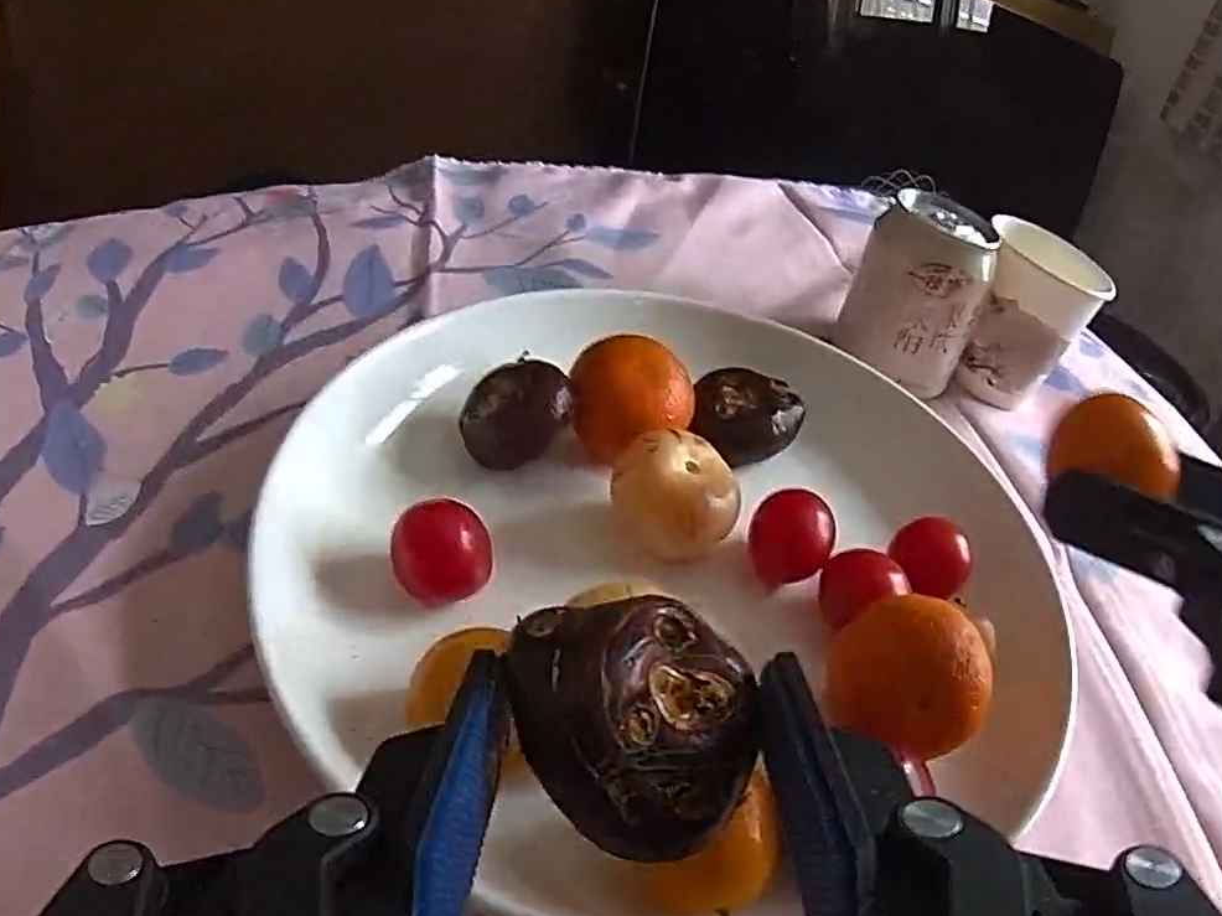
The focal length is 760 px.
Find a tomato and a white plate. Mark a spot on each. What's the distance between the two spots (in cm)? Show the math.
Tomato: at (440, 546), depth: about 20.4 cm
White plate: at (371, 445), depth: about 23.9 cm
Difference in the image plane: about 4.4 cm
Depth difference = 23.9 - 20.4 = 3.5 cm
Total distance = sqrt(difference in the image plane^2 + depth difference^2) = sqrt(4.4^2 + 3.5^2) = 5.6 cm
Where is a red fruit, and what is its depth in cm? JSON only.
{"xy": [928, 546], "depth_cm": 24.2}
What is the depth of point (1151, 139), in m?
1.134
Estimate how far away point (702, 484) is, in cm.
23.4
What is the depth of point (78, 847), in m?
0.142
